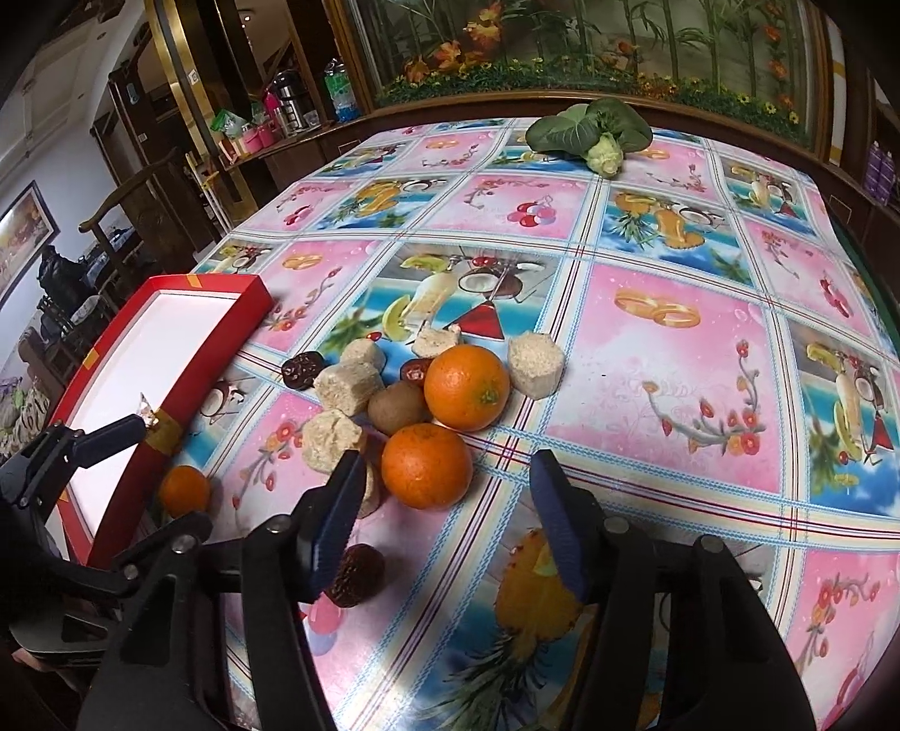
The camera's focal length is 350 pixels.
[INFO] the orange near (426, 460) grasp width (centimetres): 3
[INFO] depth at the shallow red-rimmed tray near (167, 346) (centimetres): 25
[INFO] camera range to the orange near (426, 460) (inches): 4
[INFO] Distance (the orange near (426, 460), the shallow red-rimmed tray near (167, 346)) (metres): 0.29
